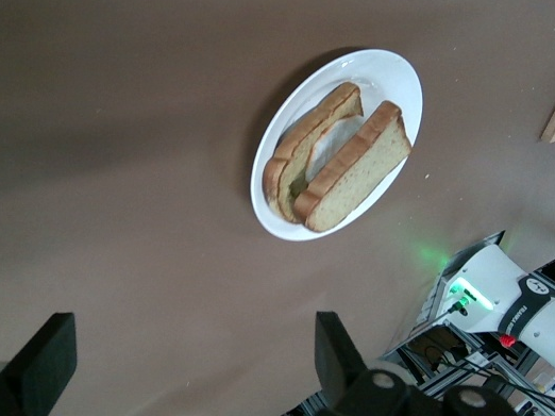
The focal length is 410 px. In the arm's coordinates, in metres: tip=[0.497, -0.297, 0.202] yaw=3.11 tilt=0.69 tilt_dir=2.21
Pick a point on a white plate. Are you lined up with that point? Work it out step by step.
White plate: at (383, 76)
Where the gripper would land if lowered straight down: (85, 112)
Error right in the image ≈ 0.288 m
Error up in the image ≈ -0.022 m (as if seen from straight overhead; perspective puts the point's pixel above the landing spot)
Image right, in the arm's axes = (cos(yaw), sin(yaw)) = (cos(3.11), sin(3.11)) = (-1.000, 0.032)
Image up, in the arm's axes = (-sin(yaw), cos(yaw)) = (-0.032, -1.000)
Move = error right * image right + error up * image up = 0.288 * (-1.000, 0.032) + (-0.022) * (-0.032, -1.000) = (-0.287, 0.031) m
Target = tip + move = (0.497, -0.297) + (-0.287, 0.031) = (0.210, -0.266) m
Length of the move = sqrt((-0.287)^2 + 0.031^2) = 0.289 m
Lined up (within 0.02 m)? 0.289 >= 0.02, so no
